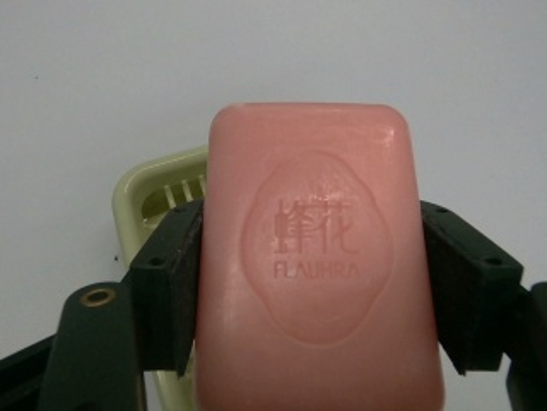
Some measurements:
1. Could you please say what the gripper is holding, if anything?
A pink bar of soap.
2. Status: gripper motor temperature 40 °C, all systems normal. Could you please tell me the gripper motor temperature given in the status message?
It is 40 °C.
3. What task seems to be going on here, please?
Picking up or placing a bar of soap.
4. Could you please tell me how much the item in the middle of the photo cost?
I'm sorry, but the photo can't show what it cost.
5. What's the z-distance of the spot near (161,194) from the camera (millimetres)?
Roughly 179 millimeters from the viewpoint.
